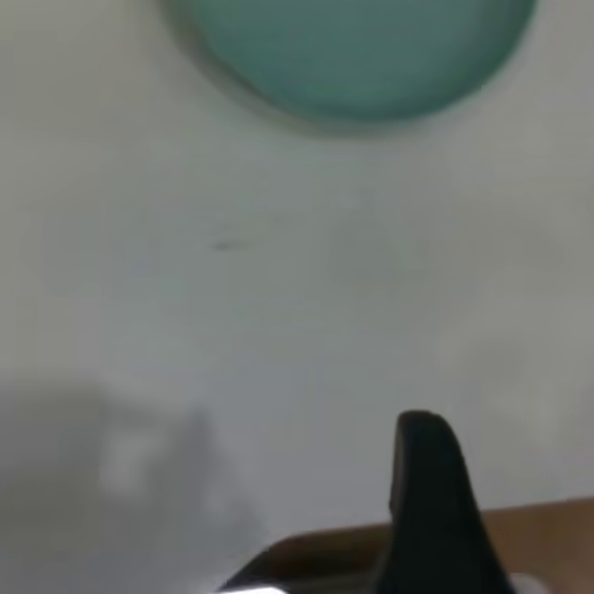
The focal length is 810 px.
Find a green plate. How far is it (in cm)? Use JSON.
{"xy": [349, 25], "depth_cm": 41.8}
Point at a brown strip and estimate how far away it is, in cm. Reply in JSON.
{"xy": [588, 529], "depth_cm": 42.1}
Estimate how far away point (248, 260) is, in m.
0.39
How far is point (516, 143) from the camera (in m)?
0.44
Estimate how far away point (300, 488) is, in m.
0.38
